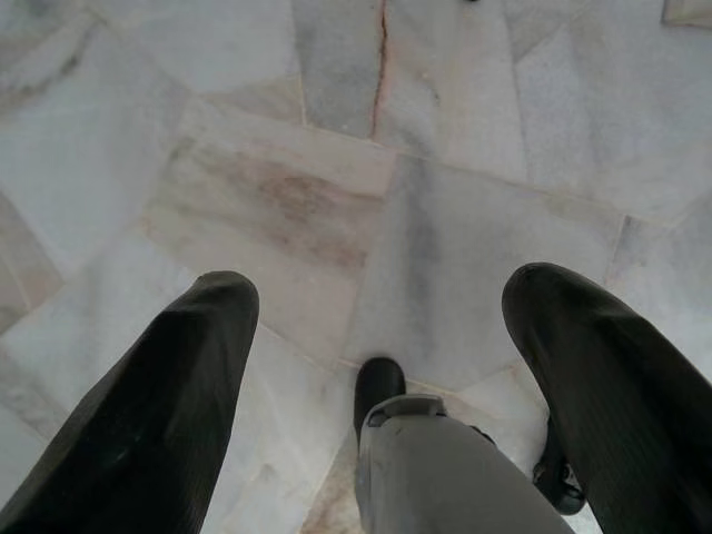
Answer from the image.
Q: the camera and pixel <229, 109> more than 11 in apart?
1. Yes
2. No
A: 1. Yes
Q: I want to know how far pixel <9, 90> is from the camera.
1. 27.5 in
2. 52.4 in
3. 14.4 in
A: 1. 27.5 in
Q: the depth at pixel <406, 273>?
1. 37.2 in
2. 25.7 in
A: 2. 25.7 in
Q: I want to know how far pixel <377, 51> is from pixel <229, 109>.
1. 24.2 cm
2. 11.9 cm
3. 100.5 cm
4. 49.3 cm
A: 1. 24.2 cm
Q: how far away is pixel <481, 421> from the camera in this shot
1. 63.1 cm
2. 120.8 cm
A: 1. 63.1 cm
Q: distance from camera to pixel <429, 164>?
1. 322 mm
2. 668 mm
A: 2. 668 mm
